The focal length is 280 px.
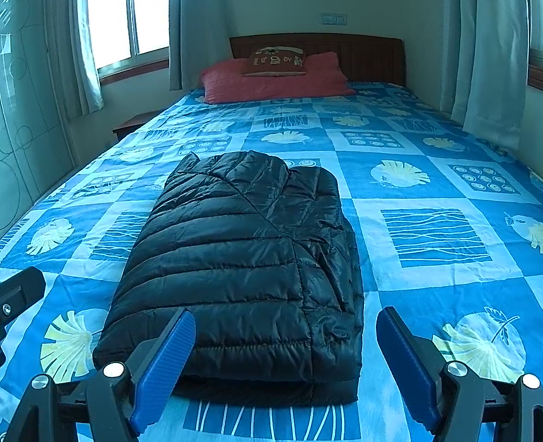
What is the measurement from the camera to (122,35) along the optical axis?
169.2 cm

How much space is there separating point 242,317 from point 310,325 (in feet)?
0.173

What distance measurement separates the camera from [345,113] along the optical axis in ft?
3.341

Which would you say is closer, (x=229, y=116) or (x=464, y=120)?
(x=464, y=120)

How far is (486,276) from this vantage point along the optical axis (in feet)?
1.015

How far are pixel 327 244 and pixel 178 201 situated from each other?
8.23 inches

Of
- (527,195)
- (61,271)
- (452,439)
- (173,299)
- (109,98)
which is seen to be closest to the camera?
(452,439)

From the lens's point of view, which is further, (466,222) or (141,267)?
(466,222)

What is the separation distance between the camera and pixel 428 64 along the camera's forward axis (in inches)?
45.85

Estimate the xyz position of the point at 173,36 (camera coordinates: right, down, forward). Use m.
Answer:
(-0.650, -1.209, 1.497)

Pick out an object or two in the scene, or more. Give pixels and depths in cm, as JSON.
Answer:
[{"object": "small brown cushion", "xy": [277, 62], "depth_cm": 136.4}]

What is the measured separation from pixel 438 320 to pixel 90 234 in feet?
1.877

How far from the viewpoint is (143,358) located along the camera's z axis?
0.080m

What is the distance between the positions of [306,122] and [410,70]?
107.5cm

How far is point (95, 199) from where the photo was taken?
0.578 meters

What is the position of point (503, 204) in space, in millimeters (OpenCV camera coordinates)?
(476, -45, 444)

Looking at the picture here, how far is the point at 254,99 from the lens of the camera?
1357 mm

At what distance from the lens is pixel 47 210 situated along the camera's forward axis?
57.1 cm
